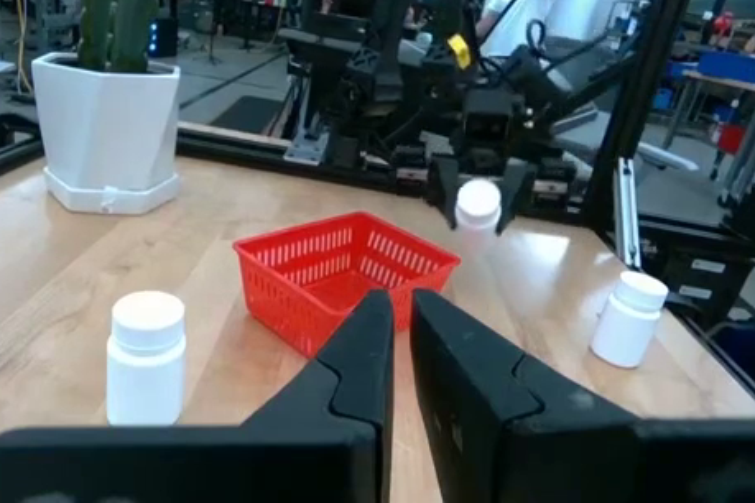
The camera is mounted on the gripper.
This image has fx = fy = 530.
[request] Sideways adjustment for the basket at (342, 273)?
[reply] 1.7 cm left
[request] Along the gripper's pointing direction, would the basket lie beyond a 50 cm advance? (Y/N)
[reply] N
